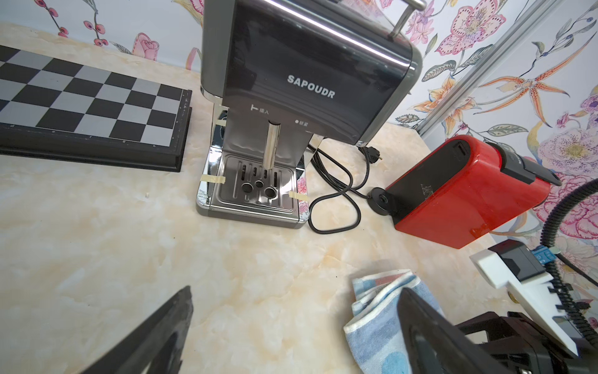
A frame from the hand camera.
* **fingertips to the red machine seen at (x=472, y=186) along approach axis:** 10 inches
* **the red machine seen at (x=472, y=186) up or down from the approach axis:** Down
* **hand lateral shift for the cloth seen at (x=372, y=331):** Right by 4 inches
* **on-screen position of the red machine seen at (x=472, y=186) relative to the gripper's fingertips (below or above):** Above
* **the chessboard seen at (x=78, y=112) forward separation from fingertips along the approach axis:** 9 inches
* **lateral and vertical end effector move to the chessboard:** Left by 12 inches, then up by 2 inches
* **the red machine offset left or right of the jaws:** Right by 12 inches
